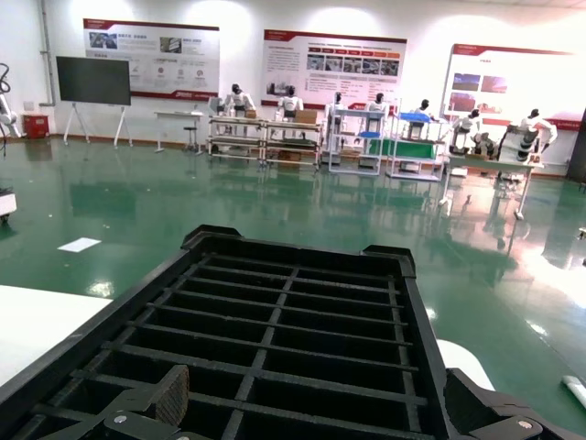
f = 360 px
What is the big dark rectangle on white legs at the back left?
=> It is a large display screen on a stand.
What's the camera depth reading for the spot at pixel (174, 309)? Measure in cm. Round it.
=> 41cm
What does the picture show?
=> A black, divided tray is in the foreground of a large room with a shiny green floor, where white robots stand by workbenches and posters hang on the far wall.
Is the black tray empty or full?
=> It looks empty.
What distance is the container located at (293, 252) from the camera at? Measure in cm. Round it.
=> 55cm
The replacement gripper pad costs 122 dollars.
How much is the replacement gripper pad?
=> 122 dollars
